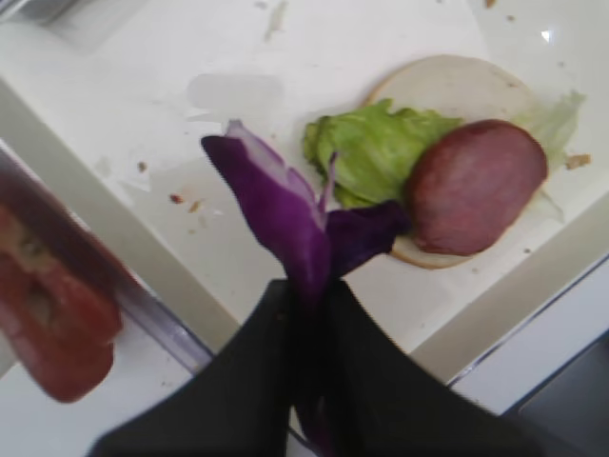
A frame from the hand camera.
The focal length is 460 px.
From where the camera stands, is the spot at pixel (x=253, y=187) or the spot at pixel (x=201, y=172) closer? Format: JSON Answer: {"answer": "spot at pixel (x=253, y=187)"}
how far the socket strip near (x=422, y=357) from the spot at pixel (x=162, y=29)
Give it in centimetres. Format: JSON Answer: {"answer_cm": null}
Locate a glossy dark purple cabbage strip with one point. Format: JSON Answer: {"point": [286, 214]}
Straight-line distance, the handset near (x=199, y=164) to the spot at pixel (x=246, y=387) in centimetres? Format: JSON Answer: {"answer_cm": null}
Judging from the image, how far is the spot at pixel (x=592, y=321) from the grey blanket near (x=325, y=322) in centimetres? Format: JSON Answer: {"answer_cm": null}
